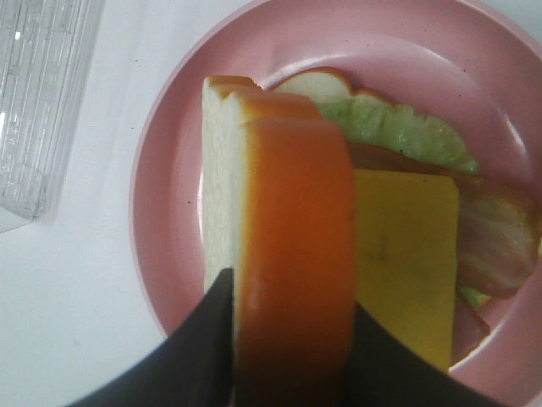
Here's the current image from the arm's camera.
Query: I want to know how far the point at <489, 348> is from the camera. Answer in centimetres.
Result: 18.2
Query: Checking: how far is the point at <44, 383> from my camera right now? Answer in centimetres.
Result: 28.6
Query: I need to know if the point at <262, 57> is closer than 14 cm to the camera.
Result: no
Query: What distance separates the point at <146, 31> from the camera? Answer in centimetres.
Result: 23.5
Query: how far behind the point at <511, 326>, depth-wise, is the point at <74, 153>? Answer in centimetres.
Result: 8.0
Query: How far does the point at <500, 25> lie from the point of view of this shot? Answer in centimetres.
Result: 15.7
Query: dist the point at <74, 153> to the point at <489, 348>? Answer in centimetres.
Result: 24.3
